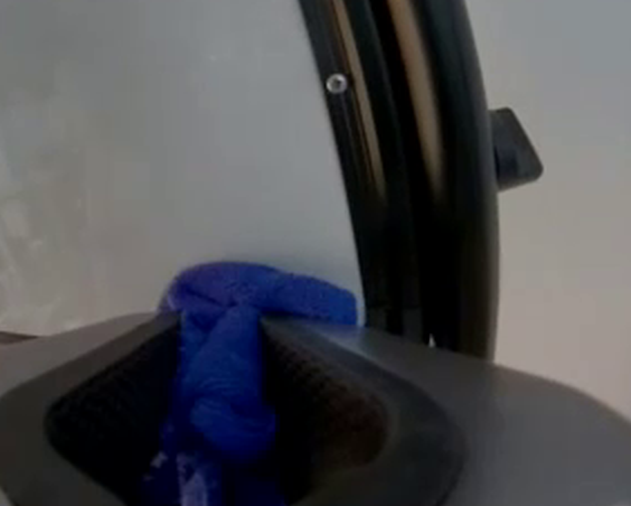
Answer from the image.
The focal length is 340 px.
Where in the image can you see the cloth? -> (227, 334)
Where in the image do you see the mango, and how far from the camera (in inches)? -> no mango visible
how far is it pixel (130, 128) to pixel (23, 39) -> 2.5in
